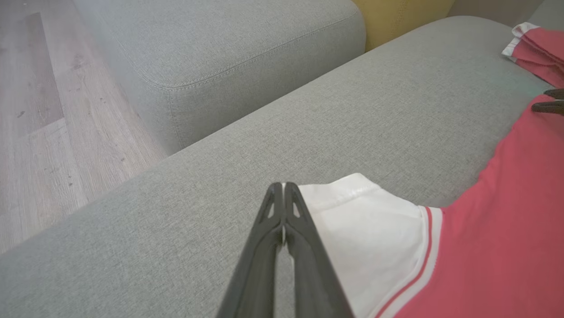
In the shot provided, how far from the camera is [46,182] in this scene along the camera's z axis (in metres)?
0.636

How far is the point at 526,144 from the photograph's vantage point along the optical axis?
0.223 meters

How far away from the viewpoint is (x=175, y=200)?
0.684 ft

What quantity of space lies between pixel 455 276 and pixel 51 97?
132.8 cm

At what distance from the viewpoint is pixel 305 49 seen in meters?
0.470

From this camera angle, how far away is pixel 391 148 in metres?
0.229

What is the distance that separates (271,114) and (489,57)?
369 mm

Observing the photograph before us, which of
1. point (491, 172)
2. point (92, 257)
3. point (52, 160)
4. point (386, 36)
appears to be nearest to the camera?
point (92, 257)

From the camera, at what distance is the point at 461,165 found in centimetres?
21.4

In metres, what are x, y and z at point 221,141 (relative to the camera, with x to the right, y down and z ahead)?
(-0.072, -0.021, 0.263)

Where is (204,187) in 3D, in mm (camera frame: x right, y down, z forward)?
(-76, 28, 214)

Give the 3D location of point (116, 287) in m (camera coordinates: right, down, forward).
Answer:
(-0.130, 0.101, 0.162)

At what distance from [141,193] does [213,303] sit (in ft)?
0.445

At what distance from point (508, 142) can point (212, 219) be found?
0.313 m

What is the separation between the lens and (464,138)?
0.234 metres

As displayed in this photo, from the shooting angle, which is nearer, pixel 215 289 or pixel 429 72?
pixel 215 289

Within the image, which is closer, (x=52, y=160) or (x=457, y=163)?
(x=457, y=163)

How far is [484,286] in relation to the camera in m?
0.147

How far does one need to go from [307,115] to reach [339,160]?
0.259ft

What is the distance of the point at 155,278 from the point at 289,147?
0.555 feet

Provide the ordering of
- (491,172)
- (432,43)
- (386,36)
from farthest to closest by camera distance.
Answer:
(386,36)
(432,43)
(491,172)

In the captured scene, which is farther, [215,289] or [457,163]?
[457,163]

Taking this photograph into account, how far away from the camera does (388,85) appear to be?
30.0 cm
